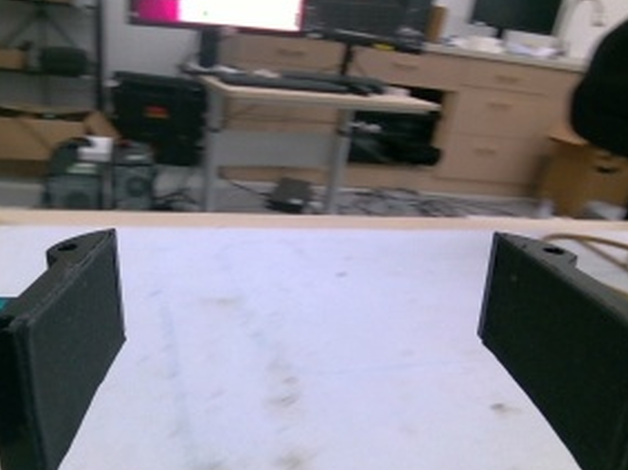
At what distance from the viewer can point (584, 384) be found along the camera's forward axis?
0.265ft

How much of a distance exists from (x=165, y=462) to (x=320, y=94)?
1493mm

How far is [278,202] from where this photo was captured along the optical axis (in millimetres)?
2383

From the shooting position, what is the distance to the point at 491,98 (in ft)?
9.780

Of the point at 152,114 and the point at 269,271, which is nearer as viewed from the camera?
the point at 269,271

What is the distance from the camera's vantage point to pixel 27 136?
2.157 metres

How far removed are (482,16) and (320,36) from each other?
71.11 inches

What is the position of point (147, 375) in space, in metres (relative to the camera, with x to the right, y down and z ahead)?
(-0.088, 0.075, 0.246)

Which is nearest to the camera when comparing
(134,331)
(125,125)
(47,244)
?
(134,331)

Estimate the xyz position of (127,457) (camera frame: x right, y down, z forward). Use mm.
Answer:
(-80, 96, 198)

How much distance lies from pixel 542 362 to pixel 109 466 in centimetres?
17.8

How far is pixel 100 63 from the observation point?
2626 mm

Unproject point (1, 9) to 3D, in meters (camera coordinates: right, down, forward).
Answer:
(-1.797, -1.299, 2.555)

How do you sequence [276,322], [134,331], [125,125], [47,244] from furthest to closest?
[125,125] > [47,244] > [276,322] > [134,331]

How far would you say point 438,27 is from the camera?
8.897 feet

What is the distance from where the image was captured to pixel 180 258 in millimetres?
375

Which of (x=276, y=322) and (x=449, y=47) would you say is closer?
(x=276, y=322)

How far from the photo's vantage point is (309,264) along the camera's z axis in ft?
1.322

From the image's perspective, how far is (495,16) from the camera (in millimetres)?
3227

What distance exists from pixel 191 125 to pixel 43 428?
9.142 ft

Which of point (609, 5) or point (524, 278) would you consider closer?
point (524, 278)

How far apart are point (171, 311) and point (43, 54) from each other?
9.287 ft

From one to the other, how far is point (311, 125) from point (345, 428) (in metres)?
2.520
